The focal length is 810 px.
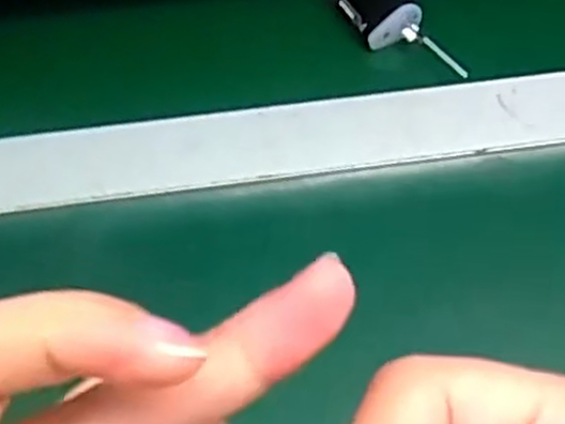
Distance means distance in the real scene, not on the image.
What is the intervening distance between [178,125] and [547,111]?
0.20 meters

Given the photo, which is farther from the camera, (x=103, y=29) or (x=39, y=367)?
(x=103, y=29)

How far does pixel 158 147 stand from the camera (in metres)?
0.43

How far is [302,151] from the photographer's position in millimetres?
422

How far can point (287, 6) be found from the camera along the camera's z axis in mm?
496

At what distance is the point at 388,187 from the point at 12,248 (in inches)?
7.29

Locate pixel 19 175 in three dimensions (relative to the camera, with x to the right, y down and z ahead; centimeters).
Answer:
(-13.5, -1.9, 42.5)

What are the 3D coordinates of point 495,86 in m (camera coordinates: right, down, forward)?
(0.119, -0.070, 0.442)

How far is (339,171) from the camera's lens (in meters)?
0.41

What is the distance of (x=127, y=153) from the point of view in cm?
42.7

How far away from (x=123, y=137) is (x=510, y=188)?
0.666 feet

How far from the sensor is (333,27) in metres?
0.49

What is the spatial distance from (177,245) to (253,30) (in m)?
0.17

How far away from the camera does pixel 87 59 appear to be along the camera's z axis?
0.51 m

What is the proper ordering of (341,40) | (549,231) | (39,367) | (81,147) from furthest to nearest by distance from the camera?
(341,40) > (81,147) > (549,231) > (39,367)

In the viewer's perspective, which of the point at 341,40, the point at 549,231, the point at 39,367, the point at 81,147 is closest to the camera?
the point at 39,367

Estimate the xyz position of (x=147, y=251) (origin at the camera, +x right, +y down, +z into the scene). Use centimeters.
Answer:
(-6.5, 1.9, 39.1)

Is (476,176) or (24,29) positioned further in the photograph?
(24,29)

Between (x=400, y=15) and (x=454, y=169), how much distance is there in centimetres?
11.2

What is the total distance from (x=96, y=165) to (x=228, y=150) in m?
0.07

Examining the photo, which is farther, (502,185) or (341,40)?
(341,40)

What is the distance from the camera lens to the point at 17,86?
0.50 m

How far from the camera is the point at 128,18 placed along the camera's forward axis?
20.03 inches
